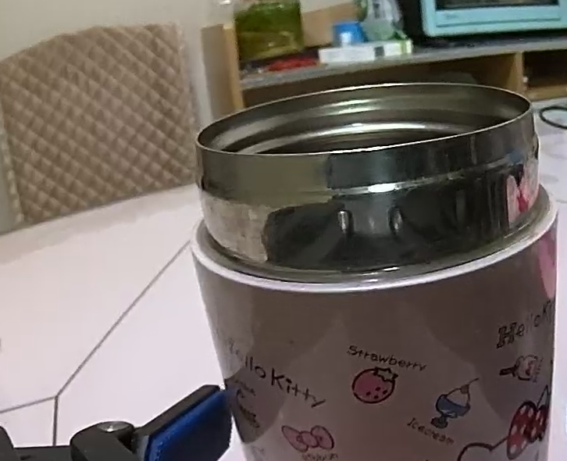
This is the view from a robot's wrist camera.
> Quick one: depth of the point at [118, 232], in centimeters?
50.2
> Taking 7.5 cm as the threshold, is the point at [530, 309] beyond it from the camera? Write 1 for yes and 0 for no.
1
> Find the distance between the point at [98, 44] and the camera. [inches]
44.6
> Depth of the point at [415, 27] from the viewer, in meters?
1.160
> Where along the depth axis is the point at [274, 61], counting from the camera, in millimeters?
1121
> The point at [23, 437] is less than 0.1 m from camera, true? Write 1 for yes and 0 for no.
0
